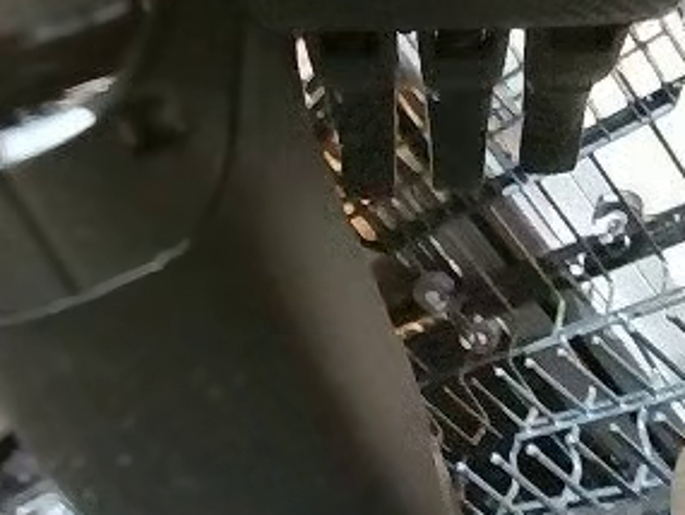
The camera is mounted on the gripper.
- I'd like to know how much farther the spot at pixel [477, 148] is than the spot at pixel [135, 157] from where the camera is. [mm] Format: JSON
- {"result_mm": 97}
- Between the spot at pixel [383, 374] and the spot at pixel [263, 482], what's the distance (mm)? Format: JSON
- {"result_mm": 17}
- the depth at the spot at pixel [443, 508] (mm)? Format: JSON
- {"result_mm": 89}
